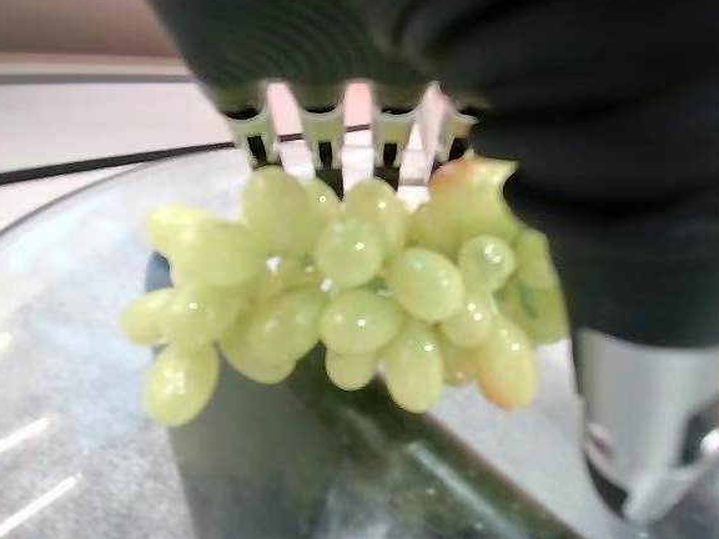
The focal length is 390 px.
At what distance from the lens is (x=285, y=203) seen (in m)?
0.10

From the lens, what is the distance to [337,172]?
0.446ft

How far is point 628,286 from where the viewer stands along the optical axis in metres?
0.06

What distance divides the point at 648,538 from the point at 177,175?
310 millimetres

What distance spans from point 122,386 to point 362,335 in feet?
0.32

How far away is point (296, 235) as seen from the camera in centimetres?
10.6

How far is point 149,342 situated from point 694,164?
0.13 meters

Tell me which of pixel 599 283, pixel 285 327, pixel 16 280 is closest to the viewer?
pixel 599 283

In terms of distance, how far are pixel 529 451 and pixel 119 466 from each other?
0.445 ft

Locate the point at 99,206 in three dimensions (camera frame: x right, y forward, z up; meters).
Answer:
(-0.152, 0.230, 0.037)

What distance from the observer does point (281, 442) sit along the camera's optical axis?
124mm

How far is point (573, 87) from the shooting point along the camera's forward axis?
46mm

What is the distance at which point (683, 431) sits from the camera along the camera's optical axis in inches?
2.50

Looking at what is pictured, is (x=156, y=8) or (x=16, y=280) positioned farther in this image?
(x=16, y=280)

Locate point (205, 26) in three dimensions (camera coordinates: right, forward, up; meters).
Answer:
(-0.027, 0.071, 0.042)

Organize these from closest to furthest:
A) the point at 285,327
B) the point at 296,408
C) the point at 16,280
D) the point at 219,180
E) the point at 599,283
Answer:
the point at 599,283
the point at 285,327
the point at 296,408
the point at 16,280
the point at 219,180

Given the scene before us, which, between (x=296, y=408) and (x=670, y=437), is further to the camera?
(x=296, y=408)

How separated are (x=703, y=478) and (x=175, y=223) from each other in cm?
20.1

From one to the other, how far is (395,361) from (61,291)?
157 mm

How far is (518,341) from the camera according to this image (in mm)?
109

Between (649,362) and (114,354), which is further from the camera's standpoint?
(114,354)

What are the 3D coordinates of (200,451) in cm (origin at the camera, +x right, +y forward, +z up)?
(-5.0, 11.9, -5.7)

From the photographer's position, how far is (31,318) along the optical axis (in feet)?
0.50
